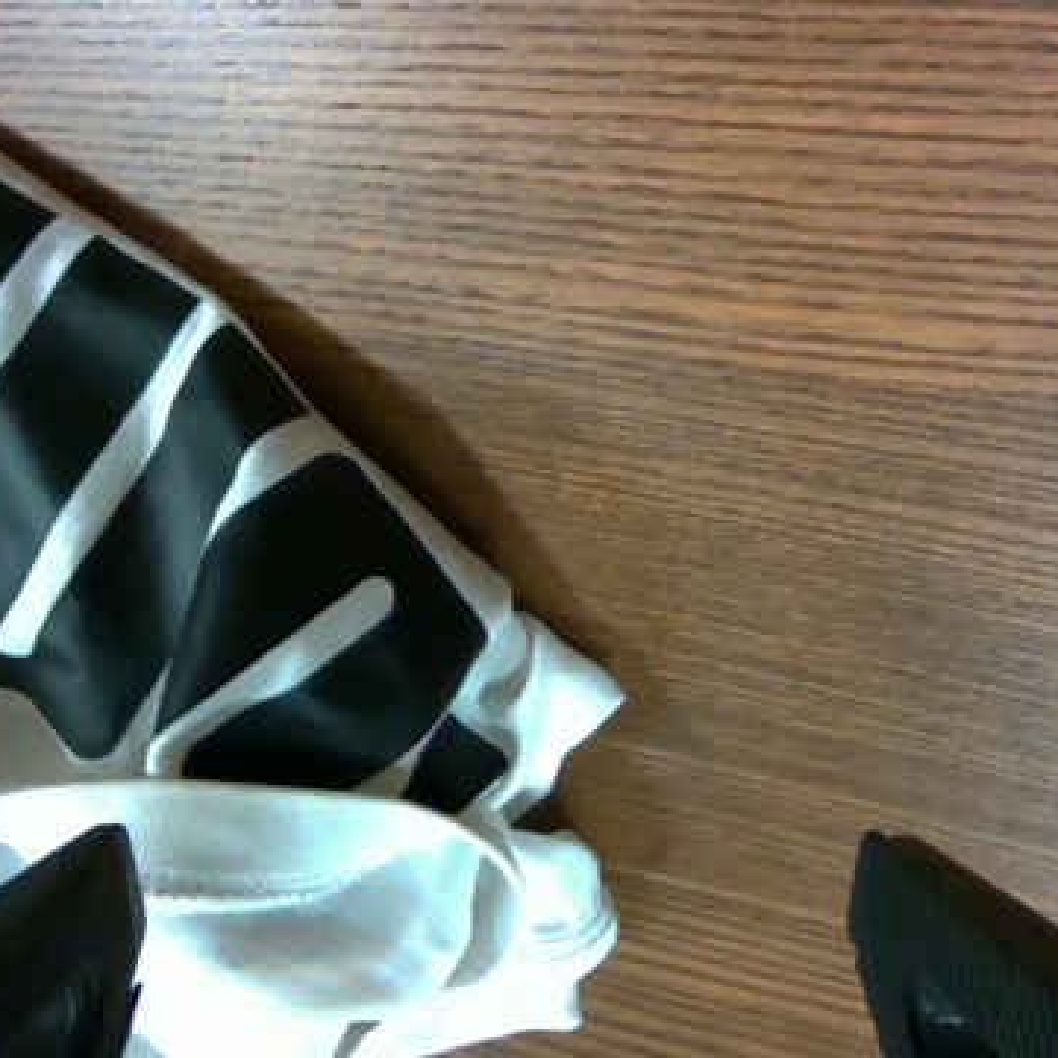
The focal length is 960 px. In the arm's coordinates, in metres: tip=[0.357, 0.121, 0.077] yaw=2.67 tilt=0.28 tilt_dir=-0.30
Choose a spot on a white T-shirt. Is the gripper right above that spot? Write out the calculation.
White T-shirt: pixel (19, 592)
Going straight down, the gripper lands at: (653, 506)
Gap right in the image ~ -0.109 m
Gap up in the image ~ -0.017 m
Image right, in the arm's axes = (cos(yaw), sin(yaw)) = (cos(2.67), sin(2.67)) = (-0.891, 0.454)
Image up, in the arm's axes = (-sin(yaw), cos(yaw)) = (-0.454, -0.891)
Move = gap right * image right + gap up * image up = -0.109 * (-0.891, 0.454) + (-0.017) * (-0.454, -0.891) = (0.105, -0.034) m
New position = tip + move = (0.357, 0.121) + (0.105, -0.034) = (0.462, 0.087) m
Length of the move = sqrt(0.105**2 + (-0.034)**2) = 0.110 m
Lined up (within 0.02 m)? 0.110 >= 0.02, so no
